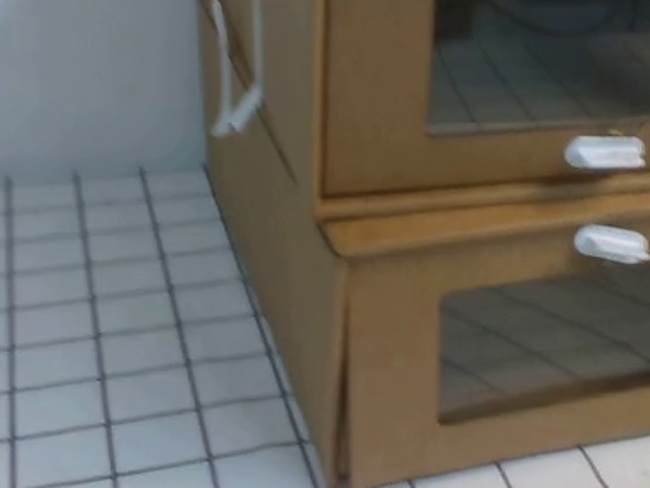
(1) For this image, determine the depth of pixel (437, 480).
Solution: Close to 52.4cm.
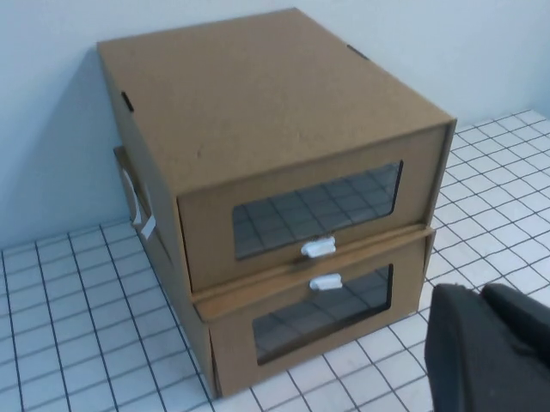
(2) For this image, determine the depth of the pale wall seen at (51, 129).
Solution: Close to 67.8cm.
